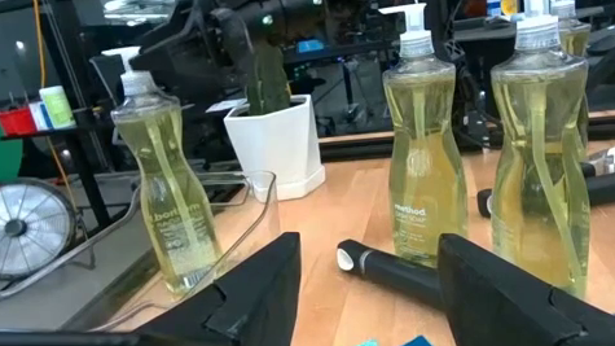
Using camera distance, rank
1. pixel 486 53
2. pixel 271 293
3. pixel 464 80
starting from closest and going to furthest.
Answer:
pixel 271 293 → pixel 464 80 → pixel 486 53

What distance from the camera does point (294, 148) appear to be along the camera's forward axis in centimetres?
63.9

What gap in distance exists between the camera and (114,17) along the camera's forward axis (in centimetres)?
381.3

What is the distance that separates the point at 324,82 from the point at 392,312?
295.7cm

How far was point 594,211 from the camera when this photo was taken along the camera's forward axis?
458 millimetres

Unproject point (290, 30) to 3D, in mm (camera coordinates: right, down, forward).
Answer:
(-17, -151, 449)

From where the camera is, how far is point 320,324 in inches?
14.68

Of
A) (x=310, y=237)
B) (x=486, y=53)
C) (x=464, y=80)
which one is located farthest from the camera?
(x=486, y=53)

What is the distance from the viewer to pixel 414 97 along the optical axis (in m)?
0.336

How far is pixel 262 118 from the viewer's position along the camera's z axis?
0.609m

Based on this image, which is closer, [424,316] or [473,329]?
[473,329]

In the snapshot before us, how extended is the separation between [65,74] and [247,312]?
429.4cm

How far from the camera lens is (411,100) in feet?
1.110

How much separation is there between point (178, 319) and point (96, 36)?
167.51 inches

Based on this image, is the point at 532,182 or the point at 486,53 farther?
the point at 486,53

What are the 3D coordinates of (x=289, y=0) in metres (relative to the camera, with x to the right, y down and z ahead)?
(-0.018, -0.177, 0.433)

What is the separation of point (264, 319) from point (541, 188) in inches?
9.58

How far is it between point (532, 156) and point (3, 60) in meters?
4.583

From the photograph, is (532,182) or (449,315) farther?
(532,182)

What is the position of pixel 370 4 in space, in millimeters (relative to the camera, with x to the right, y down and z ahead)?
(76, -200, 496)

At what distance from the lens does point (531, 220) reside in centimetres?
26.8

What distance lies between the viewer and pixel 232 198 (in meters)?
0.696

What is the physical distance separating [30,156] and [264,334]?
389.0cm
